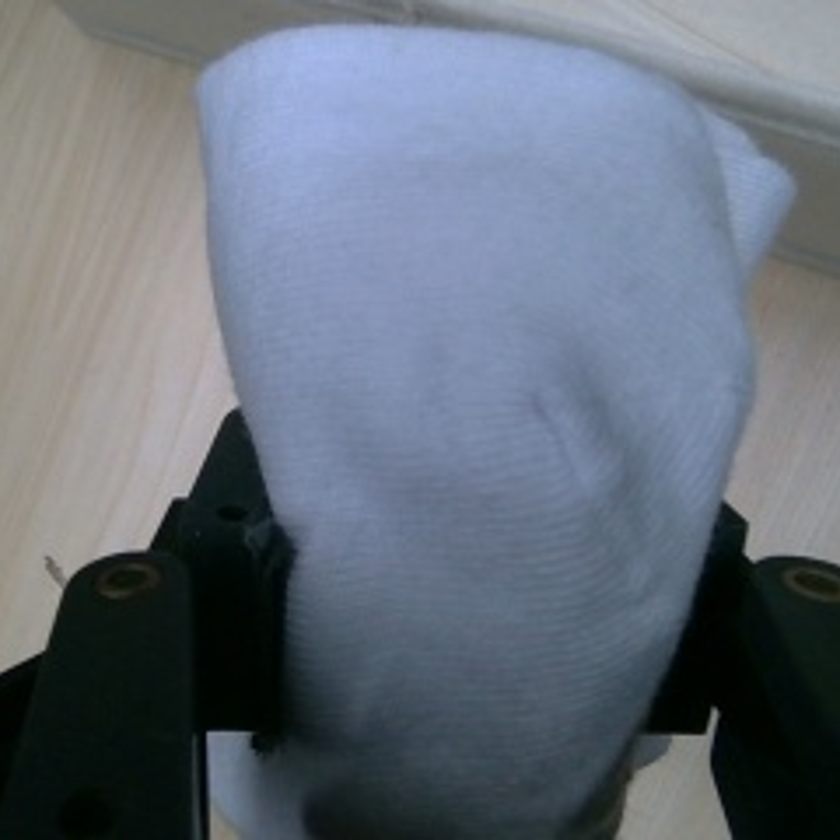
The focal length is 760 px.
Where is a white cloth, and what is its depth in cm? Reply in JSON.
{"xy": [498, 215], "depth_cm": 7.6}
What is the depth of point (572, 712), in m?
0.073
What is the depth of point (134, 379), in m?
0.304
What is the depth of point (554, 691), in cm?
7.3
